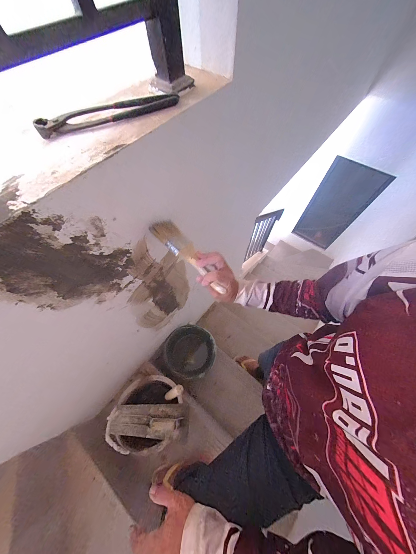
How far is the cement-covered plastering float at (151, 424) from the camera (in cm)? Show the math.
Edges: (107, 420), (184, 419)
Physical size ≈ 28.4 cm
Size in the image = √((184 - 107)² + (420 - 419)²) = 77 px
Focal length ≈ 180 px
Distance from the camera = focal length × physical size / size in the image = 180 × 28.4 / 77 = 66.4 cm
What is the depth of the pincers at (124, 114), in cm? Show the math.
Edges: (36, 130), (178, 100)
Physical size ≈ 22.9 cm
Size in the image = √((178 - 36)² + (130 - 100)²) = 145 px
Distance from the camera = focal length × physical size / size in the image = 180 × 22.9 / 145 = 28.4 cm
